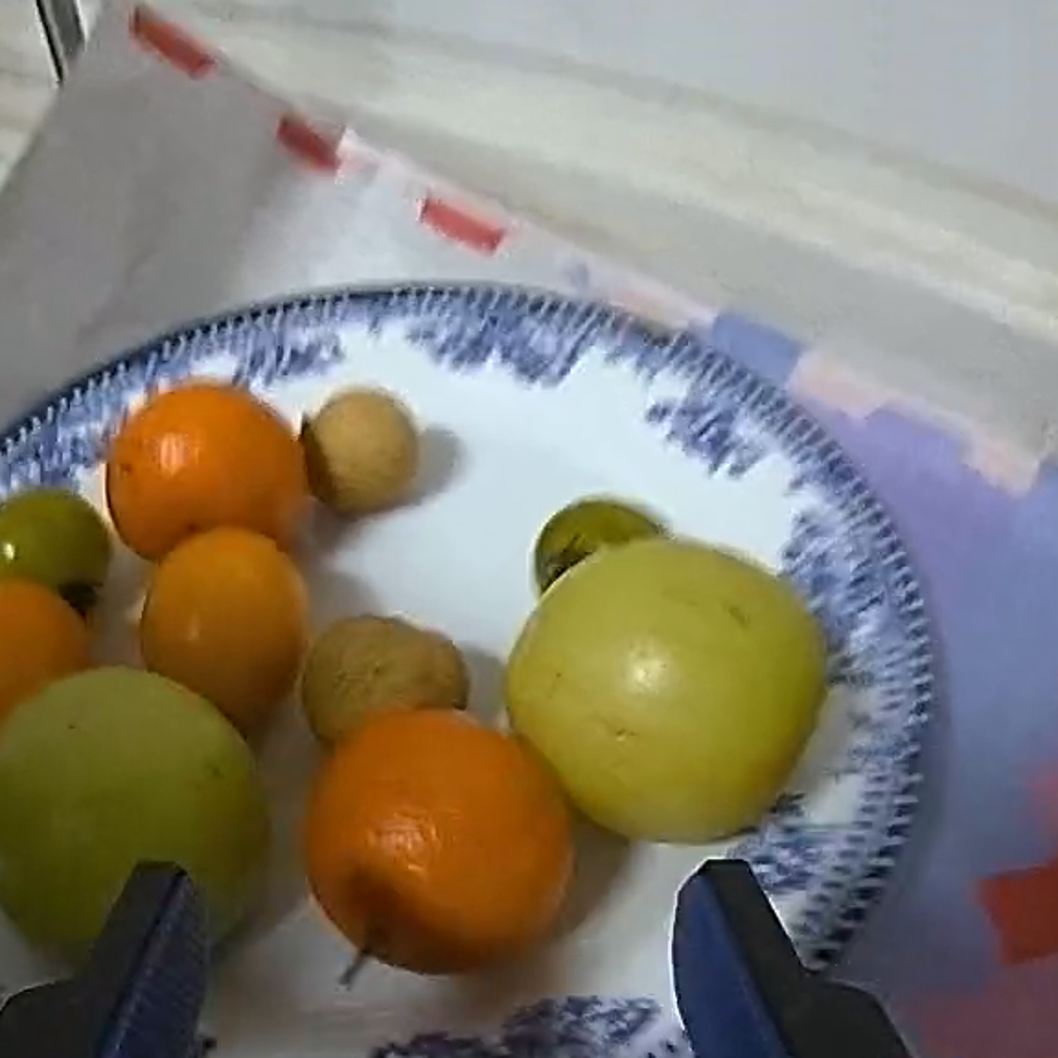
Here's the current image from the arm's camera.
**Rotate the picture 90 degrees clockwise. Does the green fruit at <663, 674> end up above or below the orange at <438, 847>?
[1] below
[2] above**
[1] below

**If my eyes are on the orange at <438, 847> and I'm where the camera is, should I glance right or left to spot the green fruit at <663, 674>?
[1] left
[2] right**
[2] right

